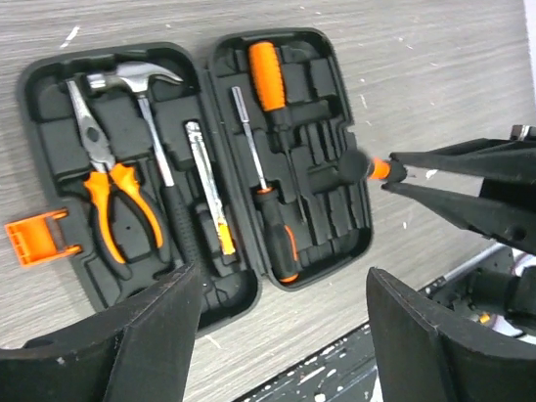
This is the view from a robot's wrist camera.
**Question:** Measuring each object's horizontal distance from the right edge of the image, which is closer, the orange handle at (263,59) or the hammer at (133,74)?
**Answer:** The orange handle

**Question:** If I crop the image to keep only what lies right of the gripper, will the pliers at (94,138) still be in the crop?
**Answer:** No

